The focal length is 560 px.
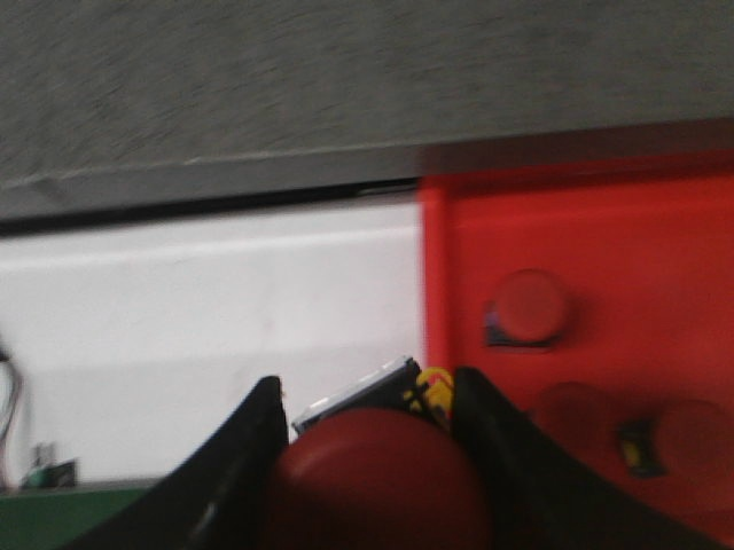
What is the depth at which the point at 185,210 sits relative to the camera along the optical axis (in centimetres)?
40.5

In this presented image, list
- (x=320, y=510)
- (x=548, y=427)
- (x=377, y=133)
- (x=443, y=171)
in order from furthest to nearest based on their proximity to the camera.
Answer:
1. (x=443, y=171)
2. (x=377, y=133)
3. (x=548, y=427)
4. (x=320, y=510)

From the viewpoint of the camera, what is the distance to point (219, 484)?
7.6cm

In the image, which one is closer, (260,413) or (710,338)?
(260,413)

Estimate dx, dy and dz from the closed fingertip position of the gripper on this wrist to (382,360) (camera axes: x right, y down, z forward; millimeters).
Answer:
(7, 30, 240)

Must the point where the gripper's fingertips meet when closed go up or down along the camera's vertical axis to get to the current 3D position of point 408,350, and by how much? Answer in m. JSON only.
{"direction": "down", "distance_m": 0.024}

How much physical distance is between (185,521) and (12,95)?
1.179ft

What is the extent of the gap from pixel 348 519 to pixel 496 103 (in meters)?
0.254

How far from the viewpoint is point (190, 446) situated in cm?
35.7

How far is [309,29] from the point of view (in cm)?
32.5

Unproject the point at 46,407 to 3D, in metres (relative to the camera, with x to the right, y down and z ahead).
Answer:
(-0.216, 0.096, 0.377)

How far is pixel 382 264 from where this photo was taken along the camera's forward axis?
37.5 cm

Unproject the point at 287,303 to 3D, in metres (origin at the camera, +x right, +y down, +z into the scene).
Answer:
(-0.056, 0.027, 0.376)

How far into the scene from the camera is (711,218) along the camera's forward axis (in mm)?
350

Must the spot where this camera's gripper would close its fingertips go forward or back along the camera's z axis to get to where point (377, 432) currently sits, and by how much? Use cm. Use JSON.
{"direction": "back", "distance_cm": 2.8}

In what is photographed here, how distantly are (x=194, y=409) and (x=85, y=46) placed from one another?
0.769 ft

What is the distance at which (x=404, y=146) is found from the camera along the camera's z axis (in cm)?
29.7

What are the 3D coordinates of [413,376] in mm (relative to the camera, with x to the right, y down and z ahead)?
(10, 27, 135)

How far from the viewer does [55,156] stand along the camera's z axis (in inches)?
12.73

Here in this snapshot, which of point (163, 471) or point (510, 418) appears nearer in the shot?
point (510, 418)

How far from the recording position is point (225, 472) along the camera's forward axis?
0.079 metres

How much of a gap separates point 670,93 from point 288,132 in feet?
0.646

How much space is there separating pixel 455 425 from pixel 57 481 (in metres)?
0.346

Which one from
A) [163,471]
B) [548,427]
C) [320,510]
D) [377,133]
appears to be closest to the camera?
[320,510]

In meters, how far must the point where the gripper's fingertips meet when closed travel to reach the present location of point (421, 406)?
0.011

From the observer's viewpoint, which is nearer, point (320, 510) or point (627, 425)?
point (320, 510)

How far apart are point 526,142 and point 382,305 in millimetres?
138
